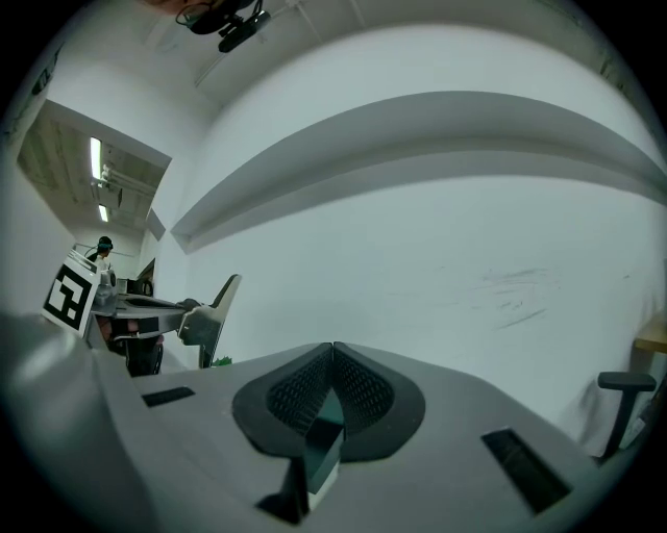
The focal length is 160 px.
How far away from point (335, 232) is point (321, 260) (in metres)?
0.088

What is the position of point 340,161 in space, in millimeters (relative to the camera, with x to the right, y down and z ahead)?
(28, -344, 465)

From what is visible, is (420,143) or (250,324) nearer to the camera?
(420,143)

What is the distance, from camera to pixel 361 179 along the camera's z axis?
1.395 ft

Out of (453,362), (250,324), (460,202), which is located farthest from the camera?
(250,324)

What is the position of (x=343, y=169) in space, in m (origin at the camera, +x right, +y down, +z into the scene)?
(0.037, -0.309, 0.456)

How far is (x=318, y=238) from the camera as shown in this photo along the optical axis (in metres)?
0.453

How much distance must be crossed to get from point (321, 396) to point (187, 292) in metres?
1.242

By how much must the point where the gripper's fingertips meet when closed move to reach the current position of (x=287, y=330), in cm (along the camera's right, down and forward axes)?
(-12.9, 14.7, 34.3)

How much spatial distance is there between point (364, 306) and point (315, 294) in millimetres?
140

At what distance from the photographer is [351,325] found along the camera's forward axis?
37.4 cm

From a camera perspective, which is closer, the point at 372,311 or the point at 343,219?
the point at 372,311

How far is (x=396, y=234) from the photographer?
36.3cm

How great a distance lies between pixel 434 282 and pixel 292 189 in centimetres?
53.5

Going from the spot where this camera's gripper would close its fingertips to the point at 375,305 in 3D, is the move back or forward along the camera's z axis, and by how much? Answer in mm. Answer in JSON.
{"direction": "forward", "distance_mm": 252}

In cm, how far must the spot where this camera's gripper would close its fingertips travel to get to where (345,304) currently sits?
28.9

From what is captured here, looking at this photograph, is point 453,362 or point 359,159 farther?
point 359,159

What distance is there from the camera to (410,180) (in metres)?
0.365

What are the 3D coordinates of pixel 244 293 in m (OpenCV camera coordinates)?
(-0.338, 0.108, 0.557)

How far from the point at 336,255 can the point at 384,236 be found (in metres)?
0.135

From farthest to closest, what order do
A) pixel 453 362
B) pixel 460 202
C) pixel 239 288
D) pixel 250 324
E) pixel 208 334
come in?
1. pixel 239 288
2. pixel 250 324
3. pixel 460 202
4. pixel 453 362
5. pixel 208 334

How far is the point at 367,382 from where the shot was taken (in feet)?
0.229

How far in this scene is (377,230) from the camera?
0.384m

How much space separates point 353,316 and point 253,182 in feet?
1.976

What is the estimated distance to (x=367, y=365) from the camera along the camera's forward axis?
7.3 centimetres

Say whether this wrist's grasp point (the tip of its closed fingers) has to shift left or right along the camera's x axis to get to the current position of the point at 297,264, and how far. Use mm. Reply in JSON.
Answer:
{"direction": "left", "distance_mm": 97}

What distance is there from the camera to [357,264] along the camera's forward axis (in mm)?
392
